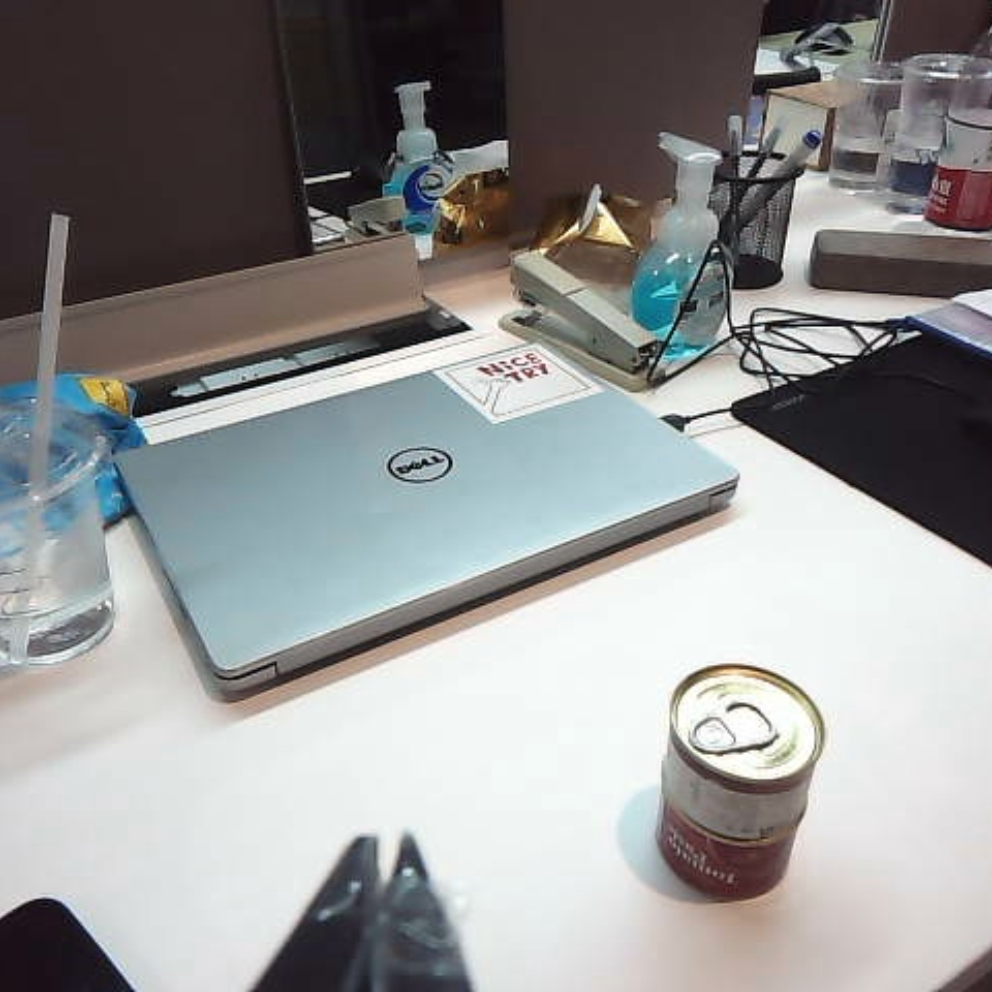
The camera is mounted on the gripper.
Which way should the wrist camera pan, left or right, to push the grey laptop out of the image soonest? right
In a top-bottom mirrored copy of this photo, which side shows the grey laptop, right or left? left
